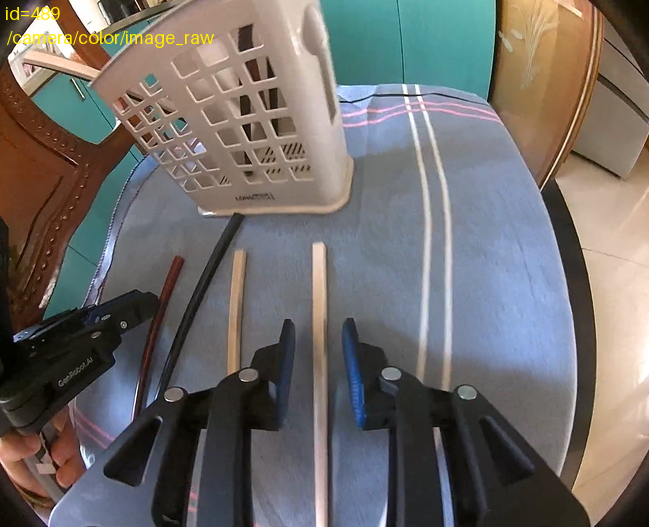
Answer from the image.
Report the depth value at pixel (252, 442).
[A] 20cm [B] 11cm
B
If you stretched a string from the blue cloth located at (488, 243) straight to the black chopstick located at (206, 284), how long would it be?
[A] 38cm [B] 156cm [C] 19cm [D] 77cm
C
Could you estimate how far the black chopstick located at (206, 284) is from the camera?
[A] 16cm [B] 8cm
A
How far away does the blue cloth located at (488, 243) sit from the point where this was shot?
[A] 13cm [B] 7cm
A
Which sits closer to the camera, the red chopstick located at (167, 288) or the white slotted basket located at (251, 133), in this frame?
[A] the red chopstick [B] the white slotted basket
B
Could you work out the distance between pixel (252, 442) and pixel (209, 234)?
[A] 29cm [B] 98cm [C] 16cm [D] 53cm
C
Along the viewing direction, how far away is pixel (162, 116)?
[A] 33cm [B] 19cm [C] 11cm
C
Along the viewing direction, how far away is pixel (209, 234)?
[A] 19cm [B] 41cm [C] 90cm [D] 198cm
A
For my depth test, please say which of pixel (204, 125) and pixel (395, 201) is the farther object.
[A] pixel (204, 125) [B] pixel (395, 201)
B
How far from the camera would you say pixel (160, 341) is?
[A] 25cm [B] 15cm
B
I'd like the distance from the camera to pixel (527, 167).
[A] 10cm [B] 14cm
B
